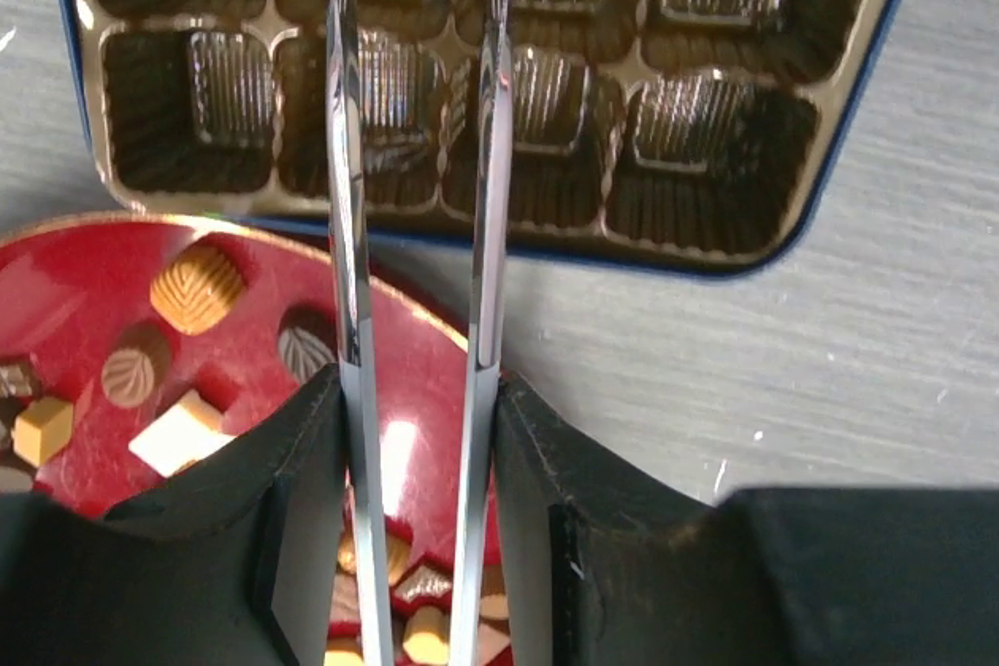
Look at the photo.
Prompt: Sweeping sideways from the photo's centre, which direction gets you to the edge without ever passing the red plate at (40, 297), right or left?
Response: right

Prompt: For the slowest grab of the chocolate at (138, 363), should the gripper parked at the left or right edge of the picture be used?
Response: right

